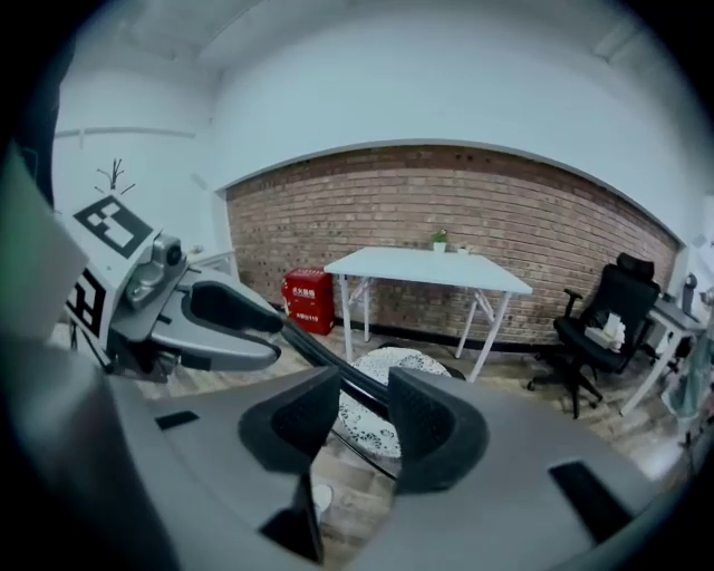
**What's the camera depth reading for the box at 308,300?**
around 131.4 centimetres

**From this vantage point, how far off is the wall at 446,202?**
around 93.9 centimetres

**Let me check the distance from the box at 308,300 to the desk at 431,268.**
around 98.3 centimetres

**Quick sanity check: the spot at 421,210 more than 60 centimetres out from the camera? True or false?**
true

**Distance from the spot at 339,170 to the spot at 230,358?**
around 131.9 centimetres

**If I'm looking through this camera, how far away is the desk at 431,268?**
around 69.1 centimetres

